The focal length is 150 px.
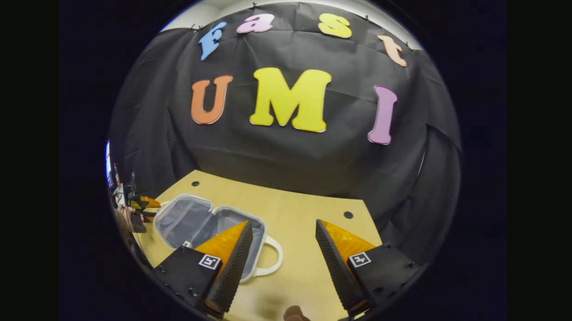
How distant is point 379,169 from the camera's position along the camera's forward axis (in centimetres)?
72.4

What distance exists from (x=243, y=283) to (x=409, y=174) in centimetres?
101.8

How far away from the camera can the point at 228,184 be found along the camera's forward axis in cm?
80.4

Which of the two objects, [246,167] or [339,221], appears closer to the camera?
[339,221]

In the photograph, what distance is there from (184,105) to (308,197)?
991 millimetres

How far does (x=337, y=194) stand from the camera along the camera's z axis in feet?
2.642

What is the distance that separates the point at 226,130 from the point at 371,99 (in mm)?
753

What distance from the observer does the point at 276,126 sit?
28.24 inches

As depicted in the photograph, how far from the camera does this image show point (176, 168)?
95.5 cm

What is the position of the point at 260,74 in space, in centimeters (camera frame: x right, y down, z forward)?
(-11.9, -48.7, 64.4)

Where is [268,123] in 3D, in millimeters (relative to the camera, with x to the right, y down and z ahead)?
(-83, -206, 718)

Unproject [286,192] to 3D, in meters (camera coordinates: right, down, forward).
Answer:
(0.001, 0.193, 0.804)

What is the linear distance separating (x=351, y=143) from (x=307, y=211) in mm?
420

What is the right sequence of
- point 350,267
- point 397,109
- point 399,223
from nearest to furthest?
1. point 350,267
2. point 397,109
3. point 399,223

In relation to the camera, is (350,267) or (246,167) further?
(246,167)

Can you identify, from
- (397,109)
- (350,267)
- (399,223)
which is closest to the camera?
(350,267)

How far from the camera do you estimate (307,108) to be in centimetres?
66.1

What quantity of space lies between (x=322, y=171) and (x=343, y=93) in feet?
1.453

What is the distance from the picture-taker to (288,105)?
0.672 metres

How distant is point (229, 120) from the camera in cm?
74.7

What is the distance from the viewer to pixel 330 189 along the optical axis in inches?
31.43

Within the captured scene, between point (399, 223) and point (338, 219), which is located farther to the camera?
point (399, 223)

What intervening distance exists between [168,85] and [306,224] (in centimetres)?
130.4
